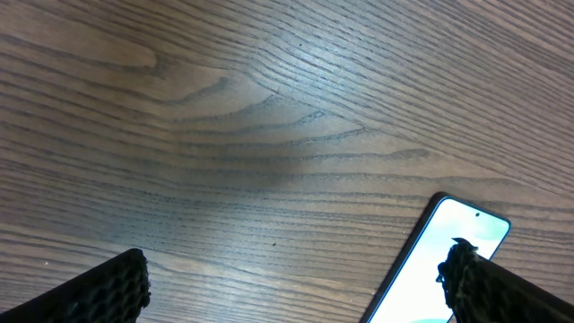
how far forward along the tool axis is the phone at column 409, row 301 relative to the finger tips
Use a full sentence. Projected onto the approach axis, the distance from the fingertips to the phone at column 409, row 301 comes to 9.5 cm.
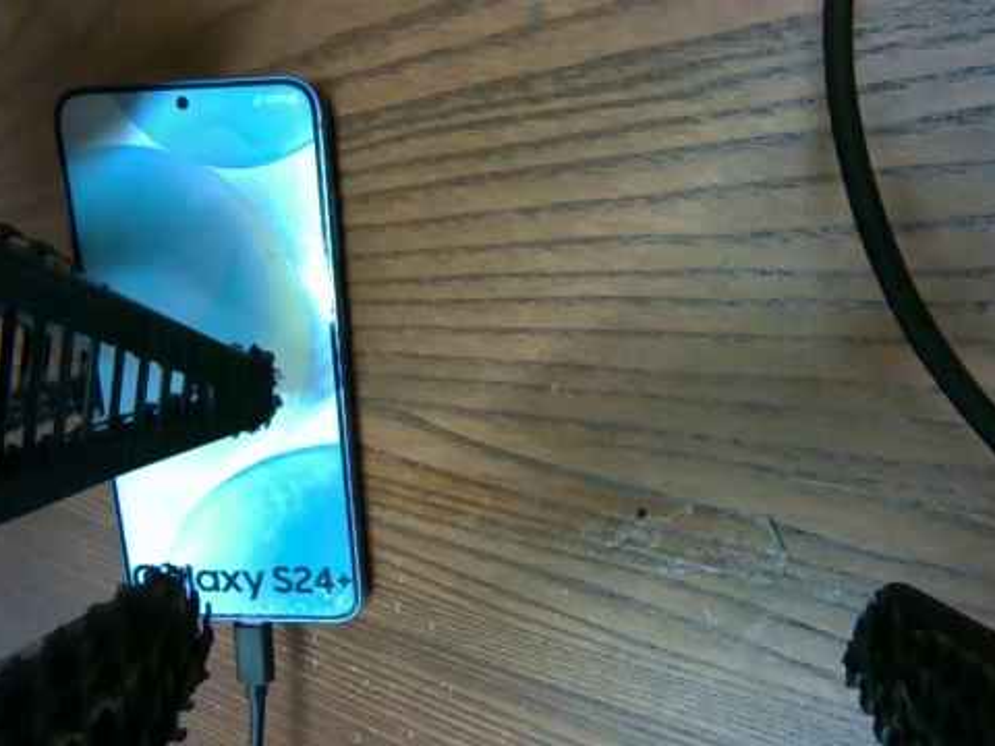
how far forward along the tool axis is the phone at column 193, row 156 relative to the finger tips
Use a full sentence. Projected onto the approach axis, the distance from the fingertips to the phone at column 193, row 156 comes to 11.7 cm.
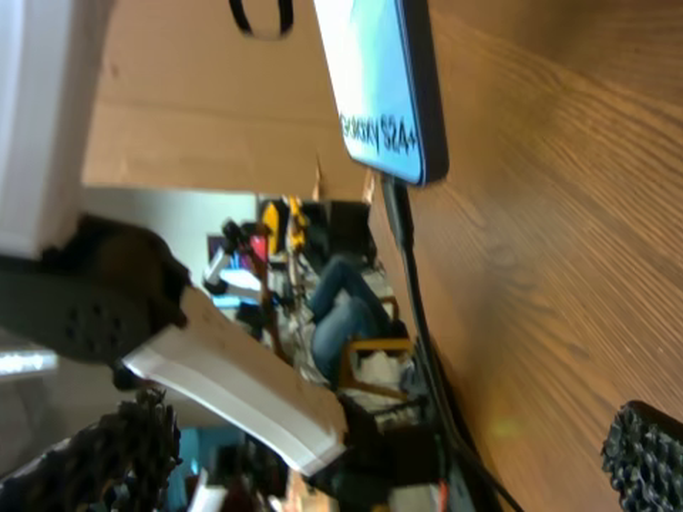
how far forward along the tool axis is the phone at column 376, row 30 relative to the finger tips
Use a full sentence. Projected onto the approach axis, the distance from the fingertips to the phone at column 376, row 30 comes to 5.7 cm.
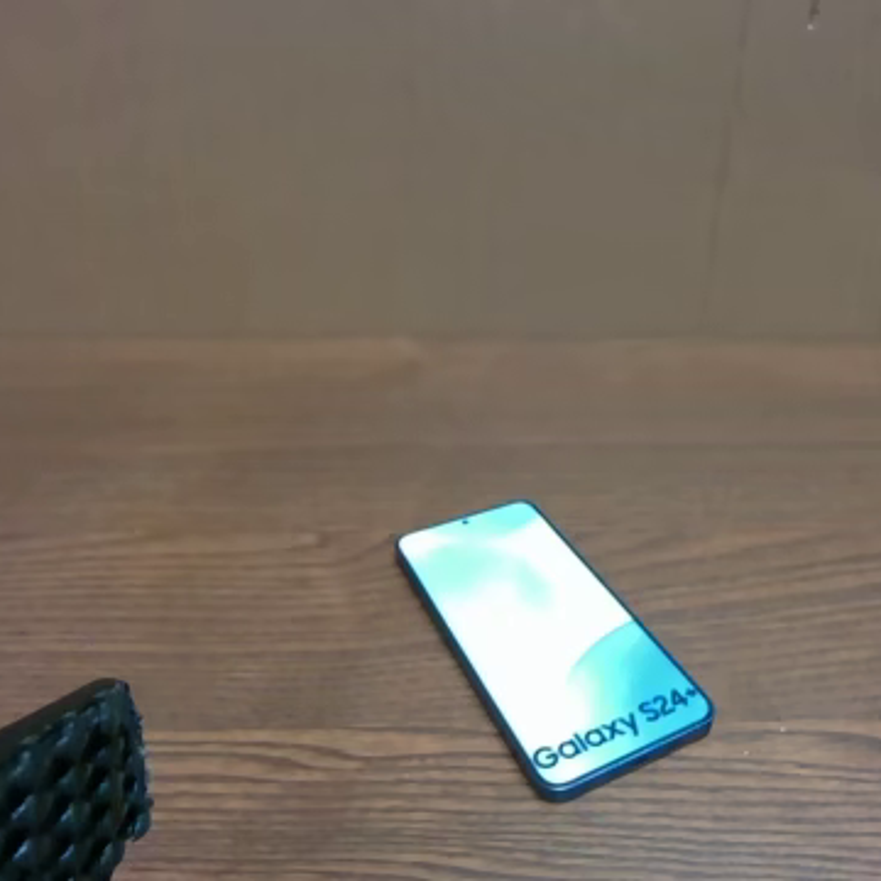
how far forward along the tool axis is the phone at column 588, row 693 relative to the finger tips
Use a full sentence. Projected onto the approach axis, the distance from the fingertips to the phone at column 588, row 693 comes to 16.2 cm.
